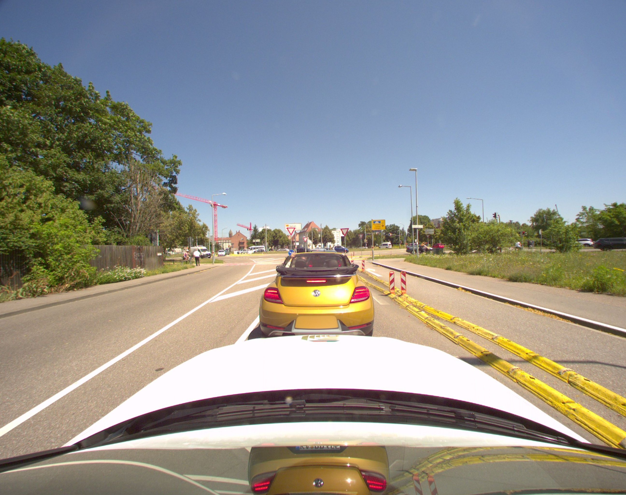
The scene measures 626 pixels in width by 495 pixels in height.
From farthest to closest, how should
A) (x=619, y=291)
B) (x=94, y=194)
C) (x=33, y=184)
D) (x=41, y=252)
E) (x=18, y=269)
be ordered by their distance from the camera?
(x=94, y=194)
(x=33, y=184)
(x=41, y=252)
(x=18, y=269)
(x=619, y=291)

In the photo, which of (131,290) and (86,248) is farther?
(86,248)

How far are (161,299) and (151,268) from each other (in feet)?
37.4

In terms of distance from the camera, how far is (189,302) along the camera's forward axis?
7.18 m

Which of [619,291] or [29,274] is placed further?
[29,274]

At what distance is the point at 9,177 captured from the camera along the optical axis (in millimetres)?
10220

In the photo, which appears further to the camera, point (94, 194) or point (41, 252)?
point (94, 194)

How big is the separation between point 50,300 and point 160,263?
10.5 metres

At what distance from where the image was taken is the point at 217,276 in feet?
47.1

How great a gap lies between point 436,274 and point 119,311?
1234cm

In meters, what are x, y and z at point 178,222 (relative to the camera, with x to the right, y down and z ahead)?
(-21.01, -3.55, 35.39)

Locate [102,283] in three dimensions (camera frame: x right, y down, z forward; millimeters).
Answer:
(-10934, 1889, 11887)

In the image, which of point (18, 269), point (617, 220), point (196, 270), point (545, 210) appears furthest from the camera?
point (545, 210)

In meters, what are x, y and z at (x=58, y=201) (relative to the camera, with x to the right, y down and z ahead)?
(-13.58, -2.28, 12.28)

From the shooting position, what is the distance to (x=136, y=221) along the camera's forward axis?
1758 cm

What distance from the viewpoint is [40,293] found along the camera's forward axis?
8681mm

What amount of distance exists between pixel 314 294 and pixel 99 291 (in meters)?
11.0

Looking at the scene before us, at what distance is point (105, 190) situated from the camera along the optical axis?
1550cm

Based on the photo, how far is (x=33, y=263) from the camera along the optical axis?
9.22 meters

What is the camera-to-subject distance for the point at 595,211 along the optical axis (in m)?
45.3

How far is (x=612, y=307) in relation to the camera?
16.2 ft

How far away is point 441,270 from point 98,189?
2304cm

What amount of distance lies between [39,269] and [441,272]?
1742cm
